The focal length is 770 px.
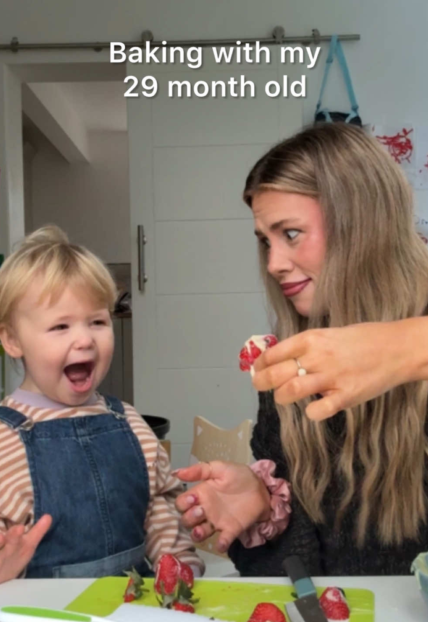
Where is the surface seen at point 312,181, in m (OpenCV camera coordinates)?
(0.14, -0.19, 1.12)

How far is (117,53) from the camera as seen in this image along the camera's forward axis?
133 inches

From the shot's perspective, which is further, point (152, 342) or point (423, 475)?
point (152, 342)

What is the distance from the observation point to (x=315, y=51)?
337 centimetres

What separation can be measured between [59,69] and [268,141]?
100 cm

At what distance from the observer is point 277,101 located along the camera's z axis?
338 centimetres

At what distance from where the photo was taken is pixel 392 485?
1048mm

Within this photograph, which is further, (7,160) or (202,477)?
(7,160)

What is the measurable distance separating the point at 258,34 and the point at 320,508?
271 centimetres

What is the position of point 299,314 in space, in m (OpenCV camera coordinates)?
(0.14, 0.01, 1.23)

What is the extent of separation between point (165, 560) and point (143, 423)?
16.9 inches

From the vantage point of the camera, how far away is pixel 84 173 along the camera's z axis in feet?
21.1

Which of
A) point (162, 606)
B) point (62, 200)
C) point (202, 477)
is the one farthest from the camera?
point (62, 200)

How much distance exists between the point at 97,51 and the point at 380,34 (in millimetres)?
1238

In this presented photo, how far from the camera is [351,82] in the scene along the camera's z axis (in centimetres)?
336

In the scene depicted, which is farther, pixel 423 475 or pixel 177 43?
pixel 177 43

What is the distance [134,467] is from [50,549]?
167mm

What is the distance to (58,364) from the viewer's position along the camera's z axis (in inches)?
43.9

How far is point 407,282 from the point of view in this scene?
3.59 ft

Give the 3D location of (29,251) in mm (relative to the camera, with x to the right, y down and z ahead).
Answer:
(-282, -91, 1184)

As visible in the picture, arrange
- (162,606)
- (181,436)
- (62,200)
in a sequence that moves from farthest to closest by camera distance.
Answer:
(62,200)
(181,436)
(162,606)

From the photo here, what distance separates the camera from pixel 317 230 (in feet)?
3.66

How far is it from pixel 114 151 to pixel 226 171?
3.34m
